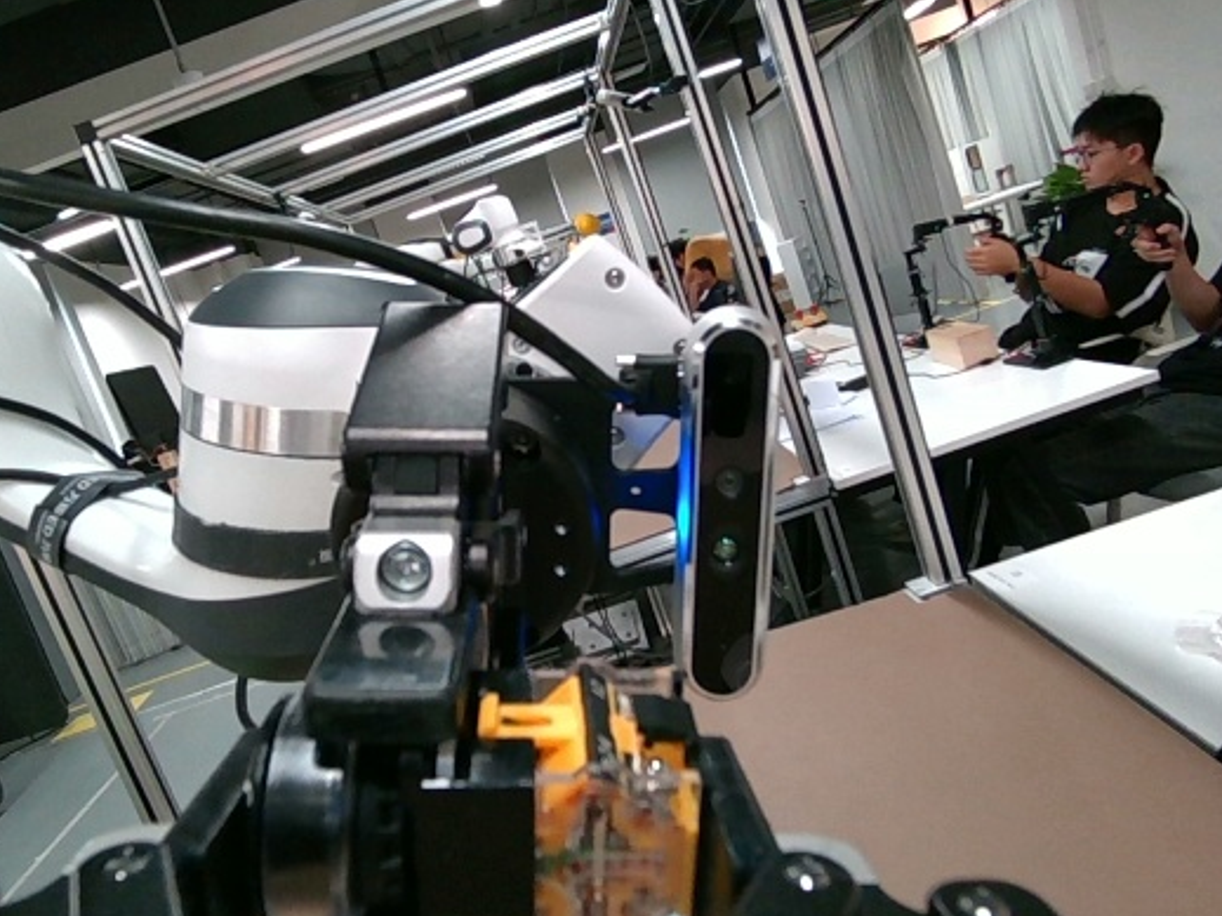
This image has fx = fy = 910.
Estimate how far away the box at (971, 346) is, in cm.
263.8
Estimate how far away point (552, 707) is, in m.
0.14
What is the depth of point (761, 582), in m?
0.21
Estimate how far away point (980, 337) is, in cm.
248.4
